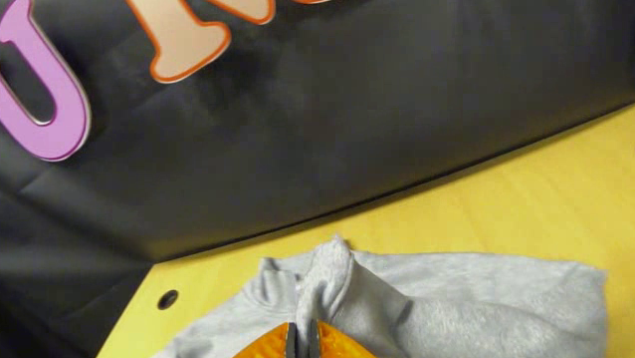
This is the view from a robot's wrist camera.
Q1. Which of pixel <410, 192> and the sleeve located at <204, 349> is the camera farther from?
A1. Pixel <410, 192>.

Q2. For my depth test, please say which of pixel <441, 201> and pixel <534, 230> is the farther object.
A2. Pixel <441, 201>.

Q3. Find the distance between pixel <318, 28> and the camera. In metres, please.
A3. Around 0.374m.

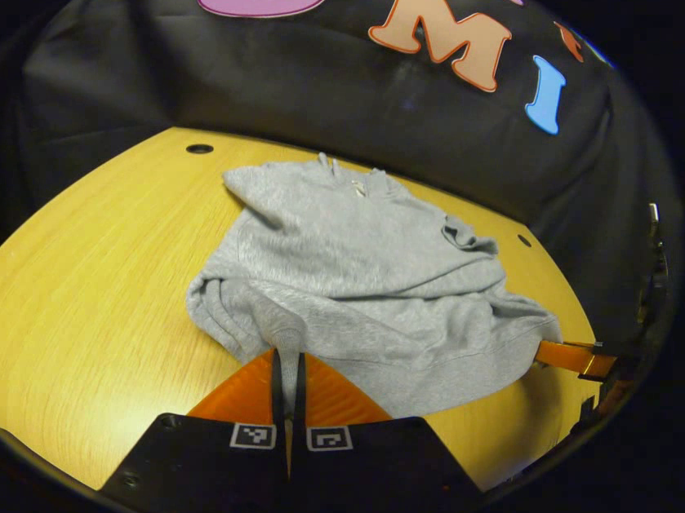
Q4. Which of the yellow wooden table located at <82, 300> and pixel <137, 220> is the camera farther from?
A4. Pixel <137, 220>.

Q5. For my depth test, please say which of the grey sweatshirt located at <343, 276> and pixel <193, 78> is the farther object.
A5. Pixel <193, 78>.

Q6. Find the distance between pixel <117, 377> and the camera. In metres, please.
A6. Around 0.114m.

